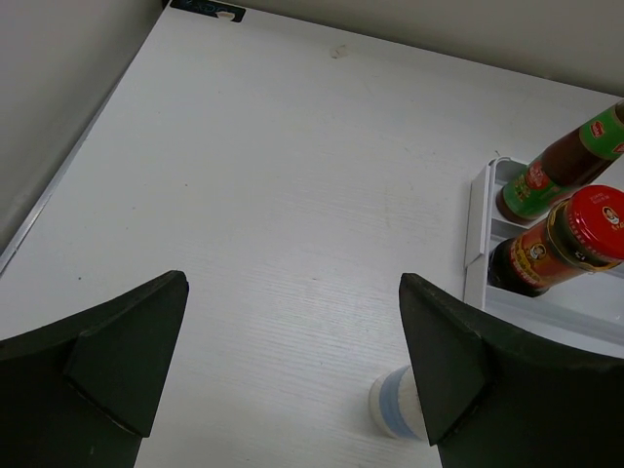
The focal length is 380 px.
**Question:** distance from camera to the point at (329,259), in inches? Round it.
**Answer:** About 16 inches

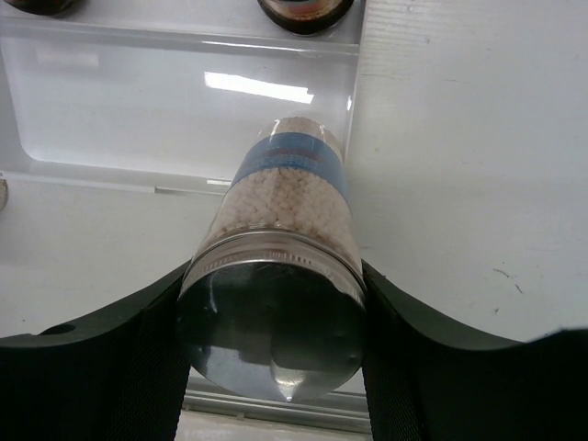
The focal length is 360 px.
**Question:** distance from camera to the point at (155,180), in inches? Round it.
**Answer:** About 12 inches

